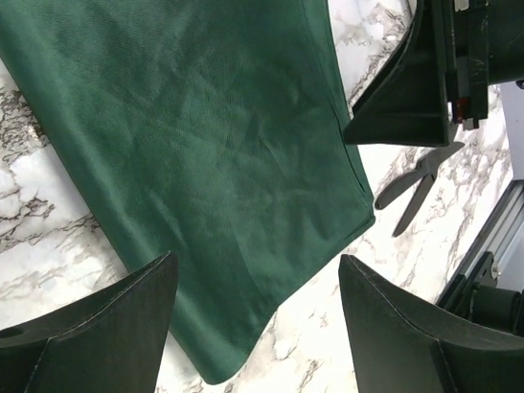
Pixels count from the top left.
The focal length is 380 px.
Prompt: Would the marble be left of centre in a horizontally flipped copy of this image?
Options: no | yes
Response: no

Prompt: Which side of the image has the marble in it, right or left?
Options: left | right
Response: left

